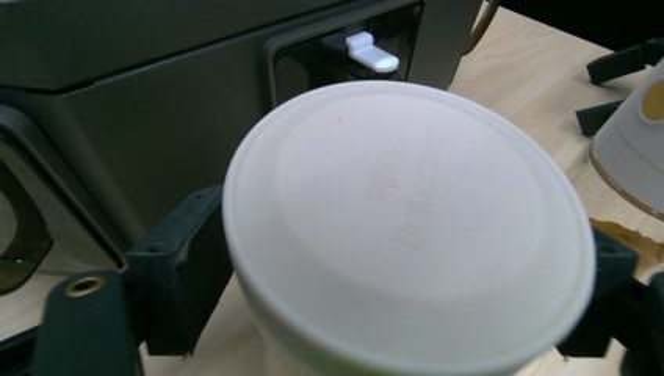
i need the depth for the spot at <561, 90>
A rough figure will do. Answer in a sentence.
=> The distance between the lens and the spot at <561, 90> is 10 inches.
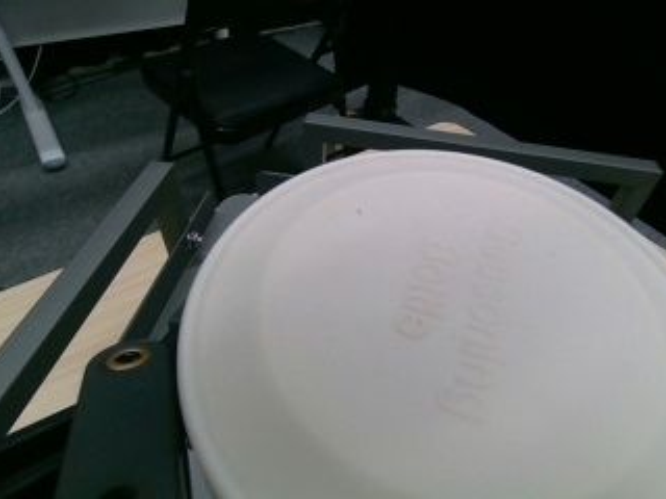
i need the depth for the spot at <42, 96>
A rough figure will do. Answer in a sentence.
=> The distance between the lens and the spot at <42, 96> is 74 inches.
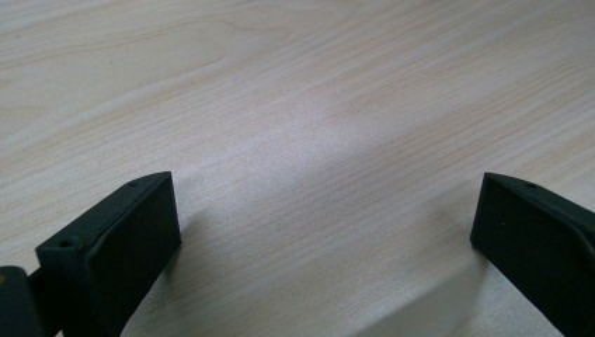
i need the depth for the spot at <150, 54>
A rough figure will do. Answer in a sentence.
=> The distance between the lens and the spot at <150, 54> is 5 inches.
